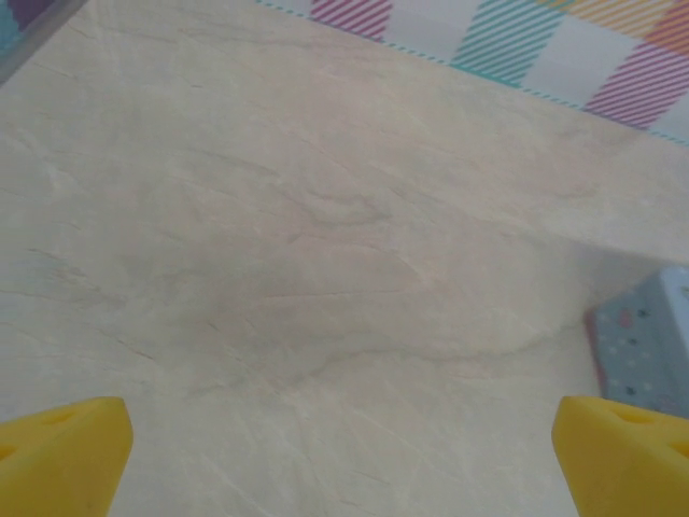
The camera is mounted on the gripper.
How far off is the surface at (418,492) from the surface at (182,105)? [mm] Number only. -> 347
Tell me which of the surface at (645,79) and the surface at (418,492) is more distant from the lens. -> surface at (645,79)
As seen in the photo, which lies farther from the camera: the surface at (173,36) or the surface at (645,477)? -> surface at (173,36)
Estimate, in the real 3D scene, the distance from the surface at (645,79) to the surface at (575,209). [mm] Number only. -> 208
In this image, which is closer: the surface at (481,43) or the surface at (182,105)? -> surface at (182,105)
